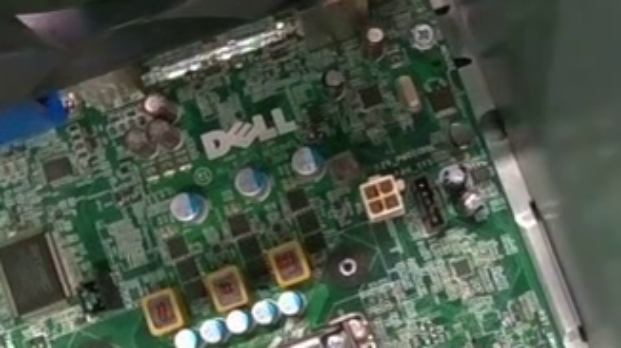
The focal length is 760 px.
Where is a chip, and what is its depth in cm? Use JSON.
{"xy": [29, 269], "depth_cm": 20.8}
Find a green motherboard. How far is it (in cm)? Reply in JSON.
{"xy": [237, 202], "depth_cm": 21.5}
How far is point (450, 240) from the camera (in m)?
0.216
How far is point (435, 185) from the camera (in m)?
0.217
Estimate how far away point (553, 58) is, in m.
0.163
